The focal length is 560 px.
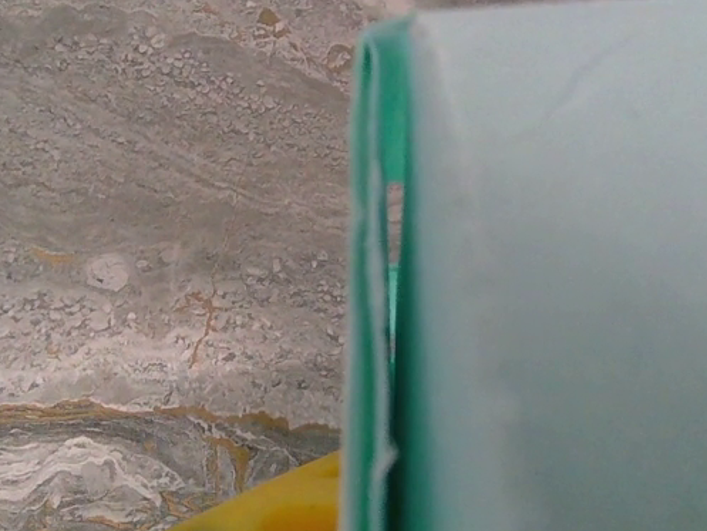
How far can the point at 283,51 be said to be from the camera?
0.17 m

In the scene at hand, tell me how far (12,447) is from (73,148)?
0.260 ft

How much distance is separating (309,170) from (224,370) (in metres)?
0.06

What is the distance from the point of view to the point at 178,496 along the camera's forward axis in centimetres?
15.7

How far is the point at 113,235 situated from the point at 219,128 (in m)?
0.04

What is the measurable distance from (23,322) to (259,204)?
0.225 ft

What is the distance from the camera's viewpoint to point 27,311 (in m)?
0.15

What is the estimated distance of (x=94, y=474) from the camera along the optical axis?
0.500ft

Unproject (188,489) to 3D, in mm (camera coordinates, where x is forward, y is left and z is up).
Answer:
(158, 46, -62)

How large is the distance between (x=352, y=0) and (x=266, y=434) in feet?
0.44

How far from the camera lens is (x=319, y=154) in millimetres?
168

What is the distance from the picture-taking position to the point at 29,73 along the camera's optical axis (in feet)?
0.50

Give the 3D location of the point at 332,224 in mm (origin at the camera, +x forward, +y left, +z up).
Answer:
(169, 6, 12)

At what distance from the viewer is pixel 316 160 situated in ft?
0.55

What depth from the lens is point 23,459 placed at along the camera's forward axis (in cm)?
14.9

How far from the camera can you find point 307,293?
16.7cm

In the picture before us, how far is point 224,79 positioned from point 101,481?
0.12m

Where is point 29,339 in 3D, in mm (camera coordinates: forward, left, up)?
(150, 84, -19)
